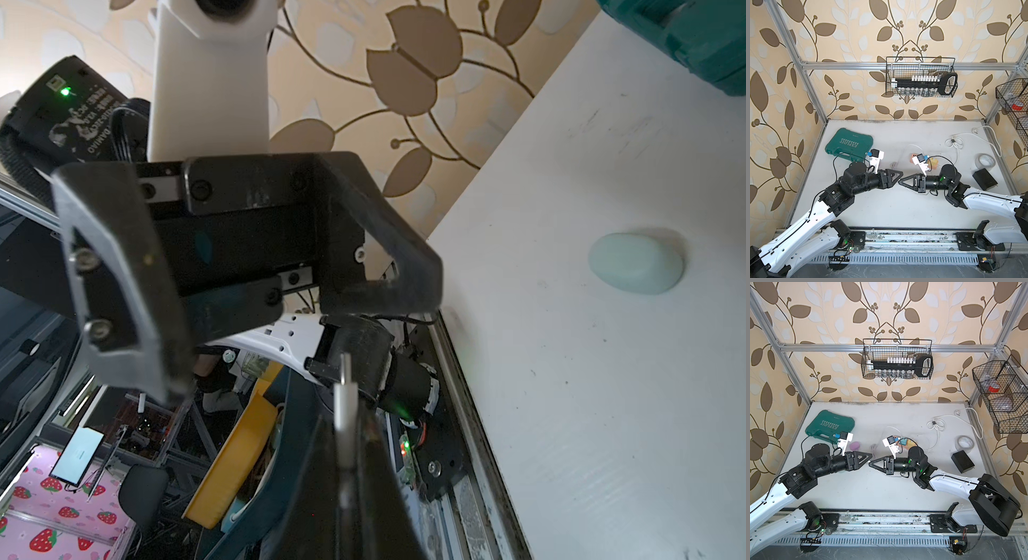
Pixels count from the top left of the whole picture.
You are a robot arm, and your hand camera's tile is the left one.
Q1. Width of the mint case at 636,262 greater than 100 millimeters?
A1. no

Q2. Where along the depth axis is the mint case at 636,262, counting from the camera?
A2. ~27.5 centimeters

